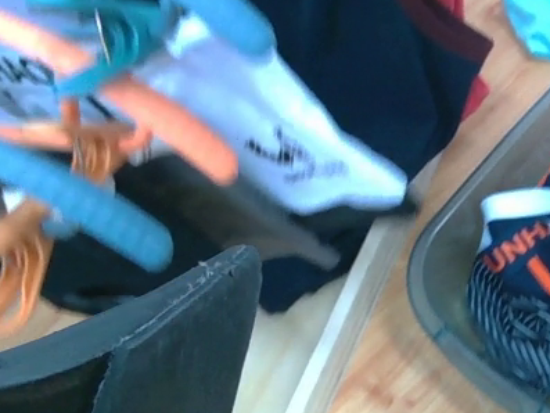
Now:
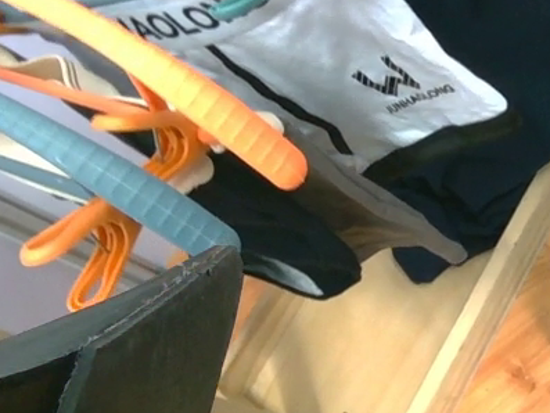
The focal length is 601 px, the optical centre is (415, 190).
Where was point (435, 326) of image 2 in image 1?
[291, 355]
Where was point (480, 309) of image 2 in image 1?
[338, 333]
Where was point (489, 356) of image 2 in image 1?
[347, 378]
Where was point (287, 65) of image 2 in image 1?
hidden
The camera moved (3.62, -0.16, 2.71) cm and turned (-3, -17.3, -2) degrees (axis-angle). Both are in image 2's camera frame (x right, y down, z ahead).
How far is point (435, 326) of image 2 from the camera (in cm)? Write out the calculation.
Match in image 1: (291, 355)
Lens distortion: small
Corrected for the turn = (291, 355) rotated by (3, 17.3, 2) degrees = (470, 318)
Shift in x = 470 − 435 = 35 px
Pixels from centre = 470 − 415 = 55 px
Depth = (focal length × move right − pixels from centre × move ahead) ÷ shift = (601 × 3.62 − 55 × 2.71) ÷ 35 = (2175.62 − 149.05) ÷ 35 = 2026.57 ÷ 35 = 57.9 cm
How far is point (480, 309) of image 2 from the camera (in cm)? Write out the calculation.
Match in image 1: (338, 333)
Lens distortion: small
Corrected for the turn = (338, 333) rotated by (3, 17.3, 2) degrees = (516, 301)
Shift in x = 516 − 480 = 36 px
Pixels from centre = 516 − 415 = 101 px
Depth = (focal length × move right − pixels from centre × move ahead) ÷ shift = (601 × 3.62 − 101 × 2.71) ÷ 36 = (2175.62 − 273.71) ÷ 36 = 1901.91 ÷ 36 = 52.8 cm
